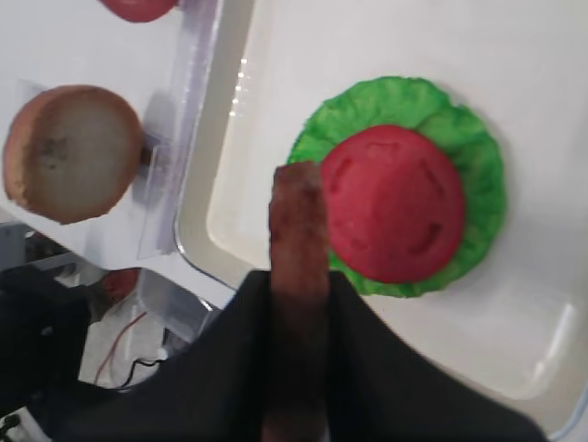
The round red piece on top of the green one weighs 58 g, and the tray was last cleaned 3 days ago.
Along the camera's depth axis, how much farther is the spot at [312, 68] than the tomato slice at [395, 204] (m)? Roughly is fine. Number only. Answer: 0.04
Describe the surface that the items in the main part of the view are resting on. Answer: They are resting on a smooth, off-white tray with a raised rim.
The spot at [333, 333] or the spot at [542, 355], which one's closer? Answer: spot at [333, 333]
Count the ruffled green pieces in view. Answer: There is one ruffled green piece.
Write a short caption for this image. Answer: Gripper above toy food on a tray
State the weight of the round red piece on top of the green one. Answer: 58 g
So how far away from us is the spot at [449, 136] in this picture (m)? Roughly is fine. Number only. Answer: 0.23
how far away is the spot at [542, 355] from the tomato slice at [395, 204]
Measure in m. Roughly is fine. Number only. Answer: 0.11
